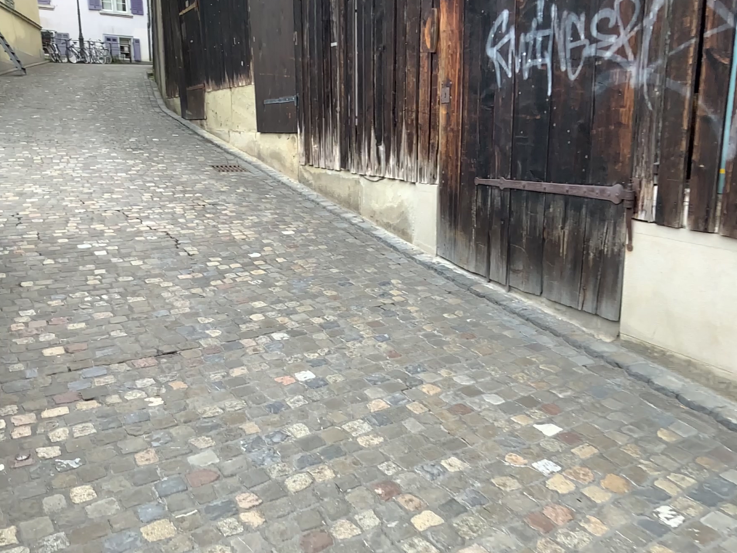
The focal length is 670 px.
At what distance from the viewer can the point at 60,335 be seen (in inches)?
137

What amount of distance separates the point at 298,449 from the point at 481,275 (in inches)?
95.1

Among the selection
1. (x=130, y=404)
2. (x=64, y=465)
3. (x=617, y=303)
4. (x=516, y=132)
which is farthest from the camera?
(x=516, y=132)

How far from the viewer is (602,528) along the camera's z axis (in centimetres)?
214

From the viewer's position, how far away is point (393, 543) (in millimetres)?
2059

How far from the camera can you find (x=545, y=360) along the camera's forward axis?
11.1 ft

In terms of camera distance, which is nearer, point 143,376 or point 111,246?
point 143,376

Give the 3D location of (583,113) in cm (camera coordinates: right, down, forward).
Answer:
(113, -85, 354)

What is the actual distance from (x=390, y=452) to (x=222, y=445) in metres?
0.64

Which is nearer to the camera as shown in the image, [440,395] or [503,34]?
[440,395]

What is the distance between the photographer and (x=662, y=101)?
3083 millimetres

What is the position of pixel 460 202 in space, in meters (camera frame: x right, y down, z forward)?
(0.64, -0.52, 4.71)

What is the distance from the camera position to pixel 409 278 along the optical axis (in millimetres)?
4686

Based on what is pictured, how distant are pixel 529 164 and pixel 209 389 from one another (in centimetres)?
225

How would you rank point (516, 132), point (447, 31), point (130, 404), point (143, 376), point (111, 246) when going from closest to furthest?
point (130, 404), point (143, 376), point (516, 132), point (447, 31), point (111, 246)

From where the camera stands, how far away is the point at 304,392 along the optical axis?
2990mm

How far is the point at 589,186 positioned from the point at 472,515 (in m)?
2.03

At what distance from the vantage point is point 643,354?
3.37 m

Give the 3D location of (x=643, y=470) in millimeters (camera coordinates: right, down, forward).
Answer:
(1011, 716, 2462)

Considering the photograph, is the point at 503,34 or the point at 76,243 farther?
the point at 76,243

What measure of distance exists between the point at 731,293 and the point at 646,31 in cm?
126

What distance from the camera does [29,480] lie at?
7.53 feet

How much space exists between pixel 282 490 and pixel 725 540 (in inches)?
56.6
